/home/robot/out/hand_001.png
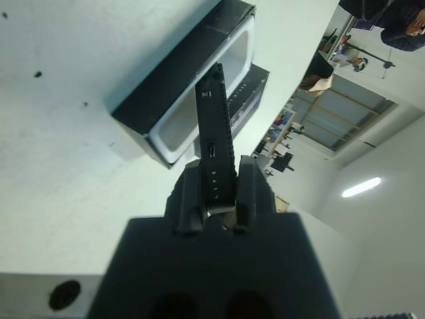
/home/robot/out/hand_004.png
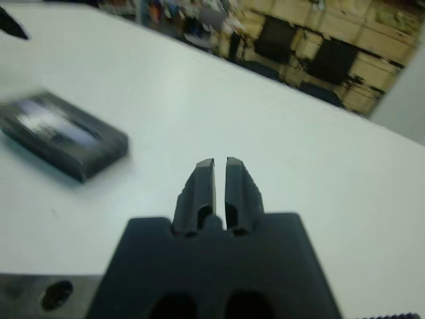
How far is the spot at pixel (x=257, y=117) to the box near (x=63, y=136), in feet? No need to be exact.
Straight line: 1ft.
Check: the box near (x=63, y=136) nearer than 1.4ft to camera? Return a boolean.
True
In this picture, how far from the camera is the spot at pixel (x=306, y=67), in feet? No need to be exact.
I'd say 7ft.
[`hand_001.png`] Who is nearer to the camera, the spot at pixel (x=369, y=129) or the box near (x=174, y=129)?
The box near (x=174, y=129) is closest.
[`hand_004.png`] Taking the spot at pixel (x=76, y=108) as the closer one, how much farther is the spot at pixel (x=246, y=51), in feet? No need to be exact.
The gap is 7ft.
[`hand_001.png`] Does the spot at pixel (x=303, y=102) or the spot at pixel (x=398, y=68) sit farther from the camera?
The spot at pixel (x=303, y=102) lies farther out.
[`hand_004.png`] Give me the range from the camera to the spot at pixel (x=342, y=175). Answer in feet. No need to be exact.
1ft, roughly.
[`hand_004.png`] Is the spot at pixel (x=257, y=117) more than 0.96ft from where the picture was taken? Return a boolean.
True
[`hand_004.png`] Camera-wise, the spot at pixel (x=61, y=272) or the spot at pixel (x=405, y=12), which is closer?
The spot at pixel (x=61, y=272), by the look of it.
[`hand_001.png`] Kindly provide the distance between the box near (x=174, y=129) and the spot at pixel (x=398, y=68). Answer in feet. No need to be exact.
Best guess: 13ft.
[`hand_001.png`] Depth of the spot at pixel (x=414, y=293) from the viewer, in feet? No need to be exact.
Around 6ft.
